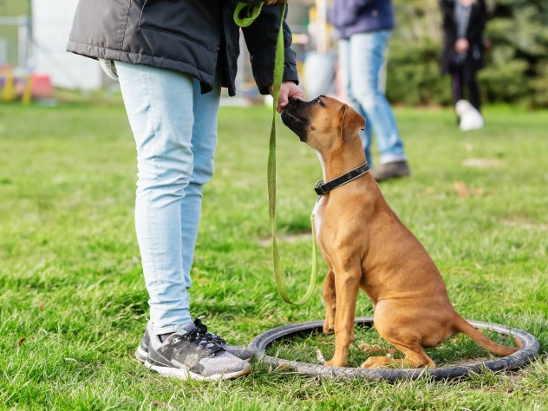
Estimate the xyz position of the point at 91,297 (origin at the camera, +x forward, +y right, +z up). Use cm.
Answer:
(425, -92, -47)

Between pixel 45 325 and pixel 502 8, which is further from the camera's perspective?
pixel 502 8

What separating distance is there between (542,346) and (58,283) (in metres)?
2.52

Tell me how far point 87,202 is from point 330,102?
154 inches

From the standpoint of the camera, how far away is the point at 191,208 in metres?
3.58

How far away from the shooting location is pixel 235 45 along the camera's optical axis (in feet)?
11.8

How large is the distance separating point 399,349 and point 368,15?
5.15 m

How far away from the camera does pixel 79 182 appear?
8.10m

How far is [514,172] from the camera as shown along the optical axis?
8993 mm

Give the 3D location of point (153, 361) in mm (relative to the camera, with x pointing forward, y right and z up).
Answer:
(3386, -487, -627)

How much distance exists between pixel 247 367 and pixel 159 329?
0.41 m

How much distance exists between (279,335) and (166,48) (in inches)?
53.5

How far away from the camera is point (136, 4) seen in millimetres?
3124

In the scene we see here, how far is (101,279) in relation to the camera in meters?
4.58

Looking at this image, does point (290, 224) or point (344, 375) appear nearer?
point (344, 375)

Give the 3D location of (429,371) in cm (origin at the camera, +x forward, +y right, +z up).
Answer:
(313, 58, -62)

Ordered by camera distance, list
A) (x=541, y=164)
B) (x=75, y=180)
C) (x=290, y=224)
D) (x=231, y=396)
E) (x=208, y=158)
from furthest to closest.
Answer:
(x=541, y=164)
(x=75, y=180)
(x=290, y=224)
(x=208, y=158)
(x=231, y=396)

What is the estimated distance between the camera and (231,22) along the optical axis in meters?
3.52

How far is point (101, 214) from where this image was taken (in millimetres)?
6601

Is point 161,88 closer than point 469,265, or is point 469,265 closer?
point 161,88

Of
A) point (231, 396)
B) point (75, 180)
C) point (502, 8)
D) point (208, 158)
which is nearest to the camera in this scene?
point (231, 396)

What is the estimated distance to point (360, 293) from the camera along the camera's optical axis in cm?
465

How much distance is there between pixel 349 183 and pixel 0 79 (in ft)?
70.7
